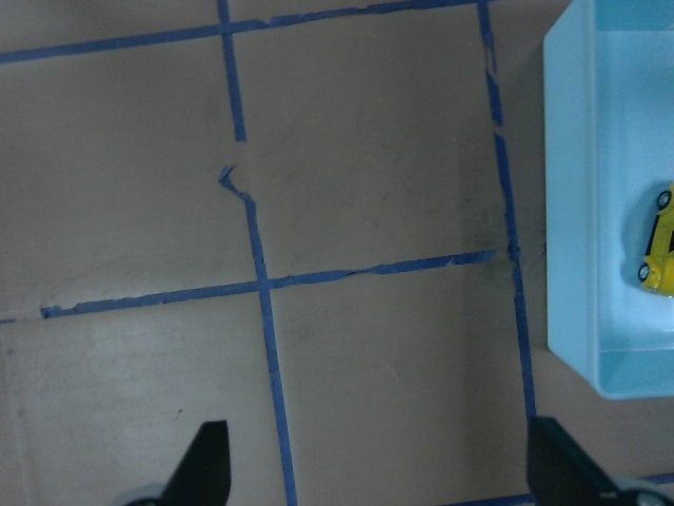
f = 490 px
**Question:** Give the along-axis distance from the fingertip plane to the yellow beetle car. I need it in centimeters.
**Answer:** 27.8

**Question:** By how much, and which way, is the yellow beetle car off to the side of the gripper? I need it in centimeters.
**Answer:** right: 27.2

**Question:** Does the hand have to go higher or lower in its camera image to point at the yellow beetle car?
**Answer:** up

